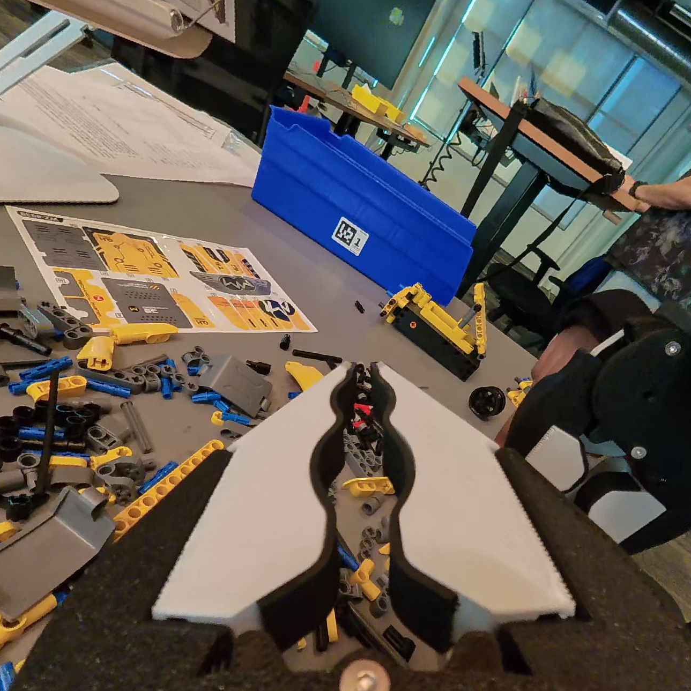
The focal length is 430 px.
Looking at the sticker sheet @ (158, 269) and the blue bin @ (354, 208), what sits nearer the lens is the sticker sheet.
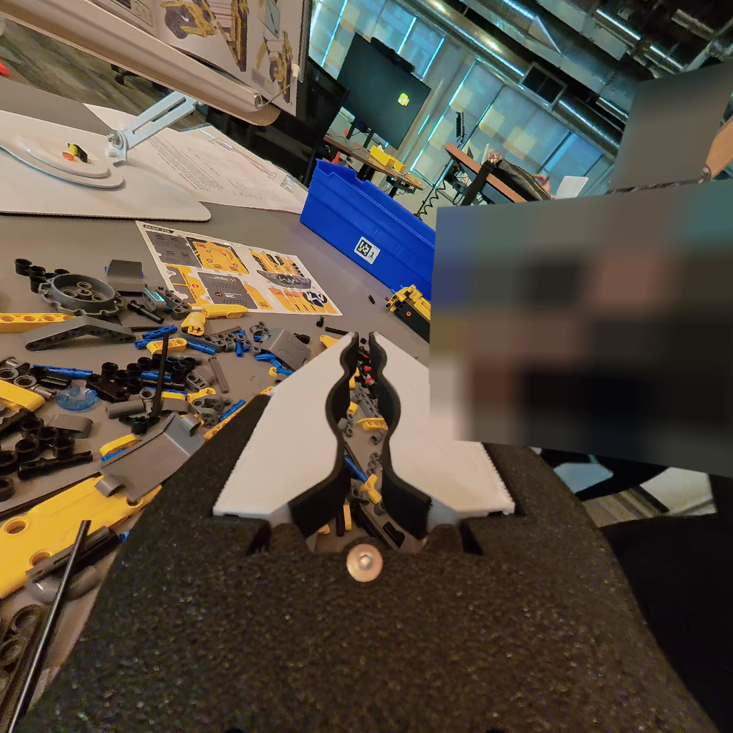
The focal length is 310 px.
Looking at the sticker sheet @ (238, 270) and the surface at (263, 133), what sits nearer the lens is the sticker sheet @ (238, 270).
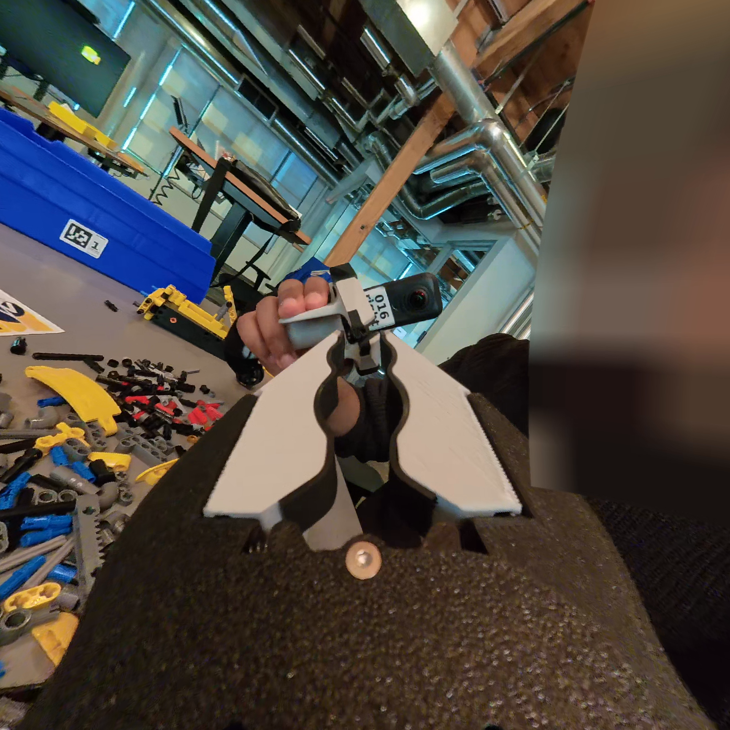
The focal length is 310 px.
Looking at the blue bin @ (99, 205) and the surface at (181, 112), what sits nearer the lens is the blue bin @ (99, 205).
